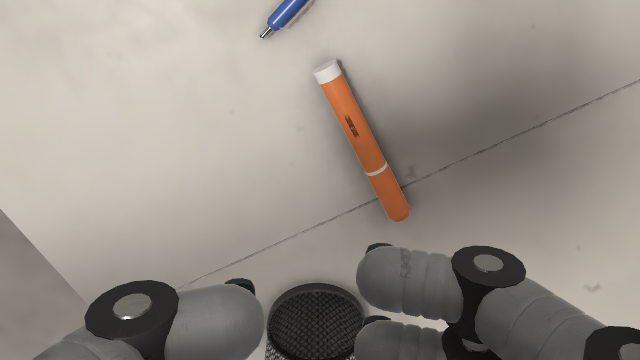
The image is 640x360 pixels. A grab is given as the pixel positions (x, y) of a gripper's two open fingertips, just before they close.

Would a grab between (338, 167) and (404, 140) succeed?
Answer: Yes

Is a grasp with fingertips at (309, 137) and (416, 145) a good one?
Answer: Yes

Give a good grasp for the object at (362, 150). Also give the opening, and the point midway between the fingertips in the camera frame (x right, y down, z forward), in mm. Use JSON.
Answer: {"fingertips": [[339, 155], [390, 131]], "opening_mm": 39, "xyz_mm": [31, -25, 342]}

